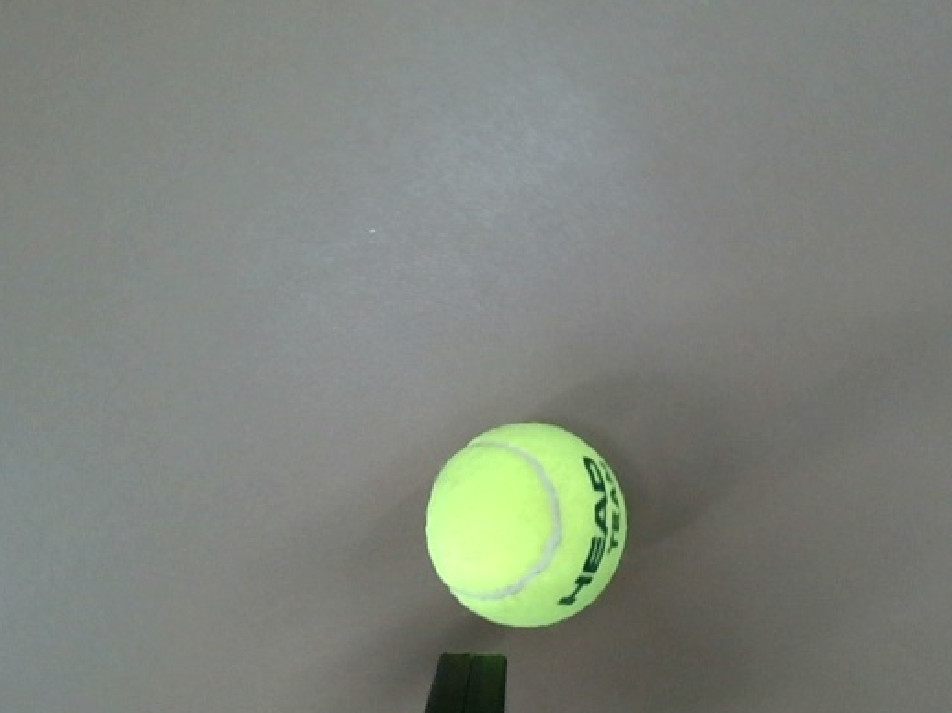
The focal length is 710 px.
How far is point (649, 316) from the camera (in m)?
0.258
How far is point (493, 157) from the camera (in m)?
0.251
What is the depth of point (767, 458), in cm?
26.4
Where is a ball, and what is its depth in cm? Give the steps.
Position in the image: (526, 522)
Edge pixels: (526, 423), (526, 627)
Apparent size = 627 - 423 = 204 px
Physical size ≈ 6.5 cm
Depth = focal length * physical size / apparent size = 710 * 6.5 / 204 = 22.6 cm
